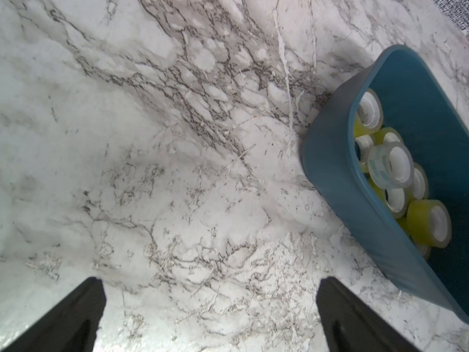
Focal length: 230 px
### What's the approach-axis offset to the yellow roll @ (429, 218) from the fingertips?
The yellow roll @ (429, 218) lies ahead of the gripper tips, along the gripper axis, by 0.128 metres.

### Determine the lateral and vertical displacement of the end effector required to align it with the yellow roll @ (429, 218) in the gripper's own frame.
The alignment correction needed for the yellow roll @ (429, 218) in the tool frame is 0.240 metres to the right and 0.074 metres down.

